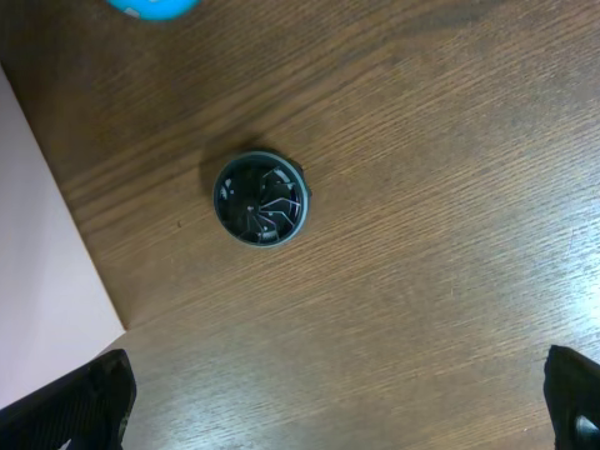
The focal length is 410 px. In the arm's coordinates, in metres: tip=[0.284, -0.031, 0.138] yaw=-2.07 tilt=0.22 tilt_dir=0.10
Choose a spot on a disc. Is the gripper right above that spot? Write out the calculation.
Disc: at (259, 201)
Spot straight below the gripper: (360, 221)
Gap right in the image ~ -0.054 m
Gap up in the image ~ 0.015 m
Image right, in the arm's axes = (cos(yaw), sin(yaw)) = (cos(-2.07), sin(-2.07)) = (-0.479, -0.878)
Image up, in the arm's axes = (-sin(yaw), cos(yaw)) = (0.878, -0.479)
Move = gap right * image right + gap up * image up = -0.054 * (-0.479, -0.878) + 0.015 * (0.878, -0.479) = (0.039, 0.040) m
Goal = tip + move = (0.284, -0.031) + (0.039, 0.040) = (0.323, 0.009) m
Distance to move = sqrt(0.039**2 + 0.040**2) = 0.056 m
Lined up (within 0.02 m)? 0.056 >= 0.02, so no
